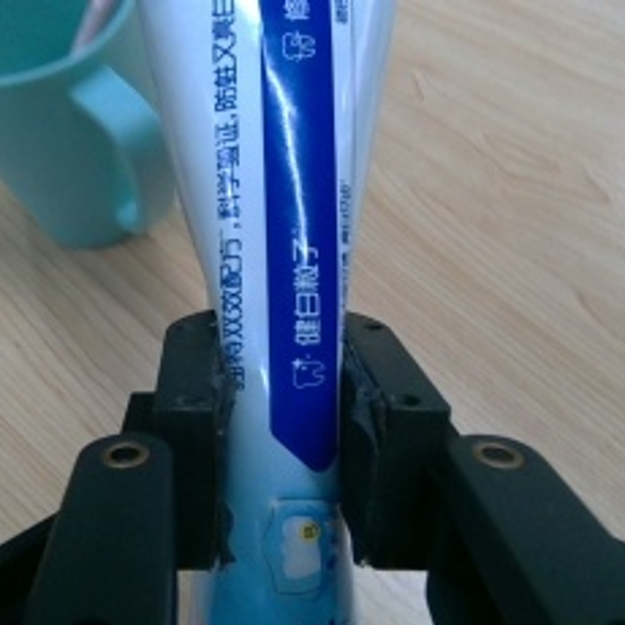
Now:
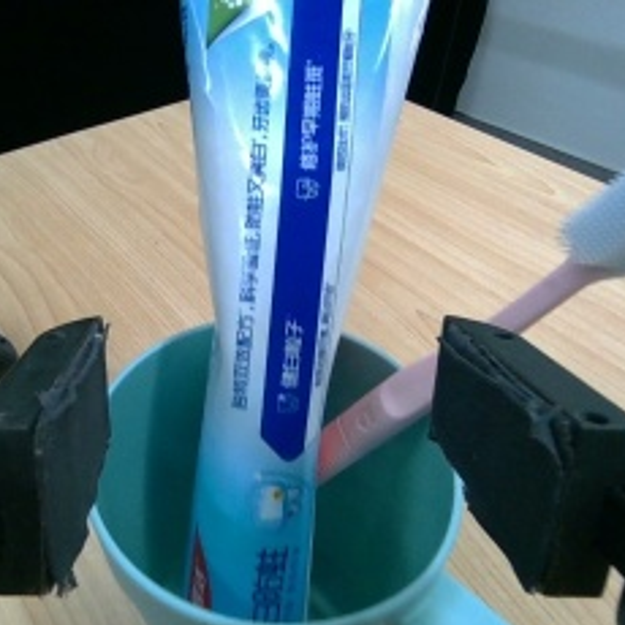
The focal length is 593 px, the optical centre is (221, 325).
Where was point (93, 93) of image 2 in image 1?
out of view
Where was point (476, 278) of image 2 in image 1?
out of view
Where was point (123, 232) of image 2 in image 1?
out of view
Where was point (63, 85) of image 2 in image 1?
out of view
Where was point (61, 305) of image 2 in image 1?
out of view
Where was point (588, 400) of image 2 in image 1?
on the gripper
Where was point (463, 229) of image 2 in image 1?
out of view
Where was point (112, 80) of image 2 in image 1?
out of view
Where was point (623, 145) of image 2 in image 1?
out of view
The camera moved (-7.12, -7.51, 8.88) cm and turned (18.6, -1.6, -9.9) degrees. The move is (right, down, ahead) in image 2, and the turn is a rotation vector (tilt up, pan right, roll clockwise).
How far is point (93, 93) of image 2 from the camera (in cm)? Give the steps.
Same point in image 1: out of view, so can't triangulate
Estimated depth: about 90.0 cm
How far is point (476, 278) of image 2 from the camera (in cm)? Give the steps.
Same point in image 1: out of view, so can't triangulate
Estimated depth: about 33.9 cm
